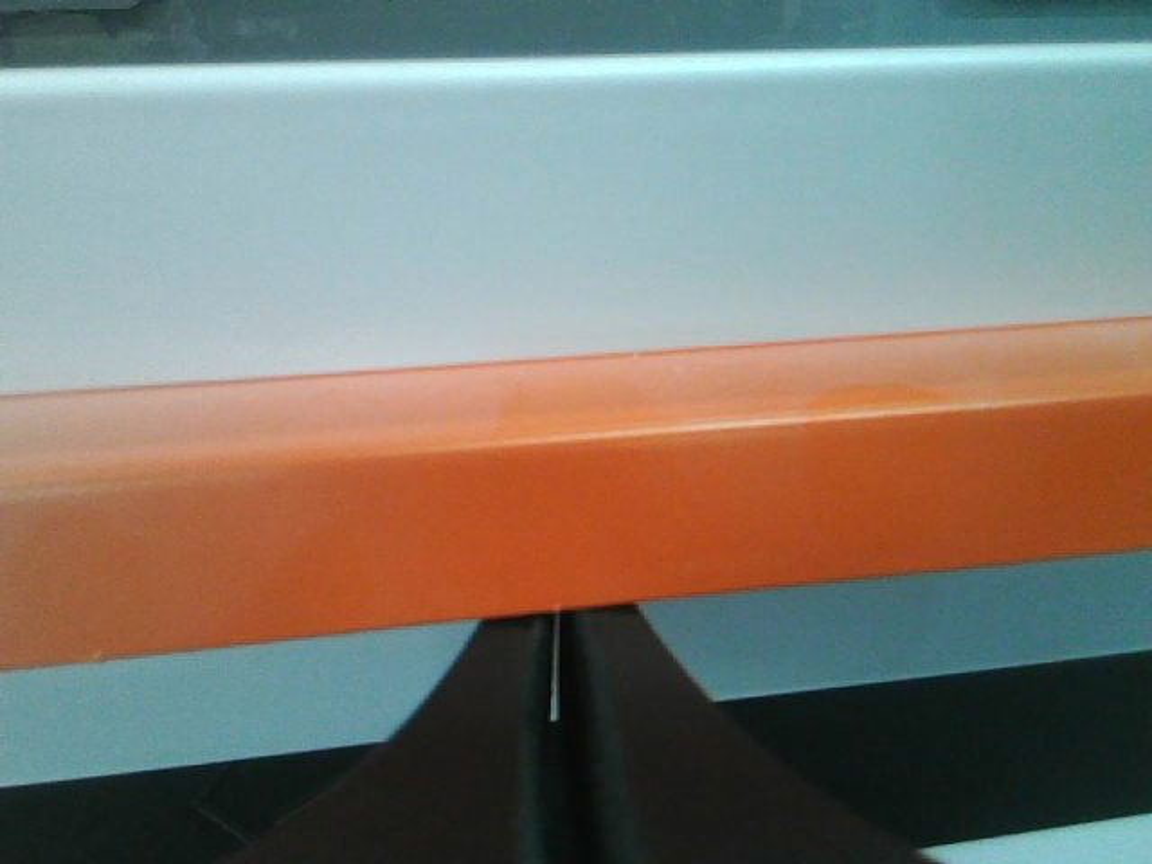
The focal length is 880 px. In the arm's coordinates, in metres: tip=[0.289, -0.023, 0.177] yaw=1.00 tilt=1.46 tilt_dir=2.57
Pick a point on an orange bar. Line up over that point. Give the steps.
Orange bar: pixel (249, 512)
Spot straight below the gripper: (561, 619)
Offset right in the image ≈ -0.032 m
Offset up in the image ≈ -0.017 m, ignoring height (the point only appears above the landing spot because of the viewpoint)
Image right, in the arm's axes = (cos(yaw), sin(yaw)) = (cos(1.00), sin(1.00)) = (0.540, 0.841)
Image up, in the arm's axes = (-sin(yaw), cos(yaw)) = (-0.841, 0.540)
Move = offset right · image right + offset up · image up = -0.032 · (0.540, 0.841) + (-0.017) · (-0.841, 0.540) = (-0.003, -0.036) m
Goal = tip + move = (0.289, -0.023) + (-0.003, -0.036) = (0.286, -0.059) m
Length of the move = √((-0.003)² + (-0.036)²) = 0.036 m
Already lined up (within 0.02 m)? 0.036 ≥ 0.02, so no
